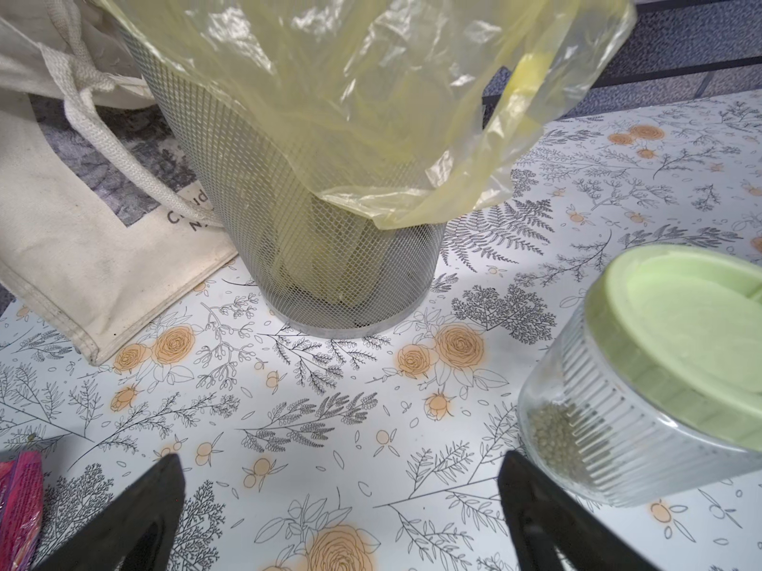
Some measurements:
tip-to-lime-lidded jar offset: 110 mm right, 5 mm up and 21 mm forward
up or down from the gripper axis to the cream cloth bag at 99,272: down
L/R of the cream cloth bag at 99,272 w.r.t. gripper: left
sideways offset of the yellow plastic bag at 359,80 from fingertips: 7 mm right
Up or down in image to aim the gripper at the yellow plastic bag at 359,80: up
